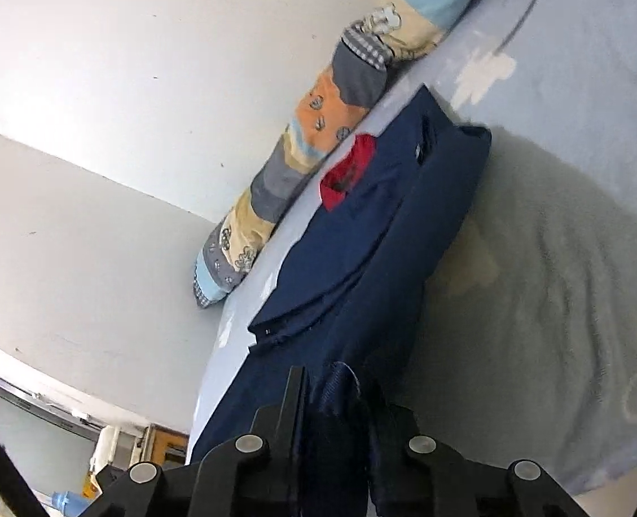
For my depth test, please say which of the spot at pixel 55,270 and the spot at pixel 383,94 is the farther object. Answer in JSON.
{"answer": "spot at pixel 55,270"}
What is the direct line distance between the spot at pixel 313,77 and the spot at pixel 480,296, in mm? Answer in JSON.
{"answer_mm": 1269}
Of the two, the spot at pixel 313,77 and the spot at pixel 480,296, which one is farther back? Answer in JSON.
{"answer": "spot at pixel 313,77"}
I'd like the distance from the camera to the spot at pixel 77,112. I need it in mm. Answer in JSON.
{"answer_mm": 1356}
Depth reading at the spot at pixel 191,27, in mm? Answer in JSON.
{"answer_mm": 1117}
